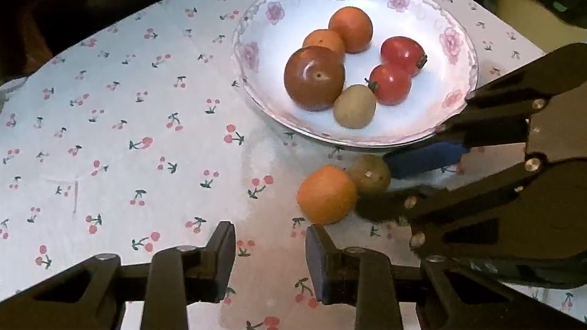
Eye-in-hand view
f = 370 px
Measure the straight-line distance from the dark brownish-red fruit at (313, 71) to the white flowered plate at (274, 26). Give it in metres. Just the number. 0.087
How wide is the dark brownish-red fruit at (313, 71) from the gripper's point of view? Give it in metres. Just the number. 0.039
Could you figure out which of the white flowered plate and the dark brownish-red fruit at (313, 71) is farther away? white flowered plate
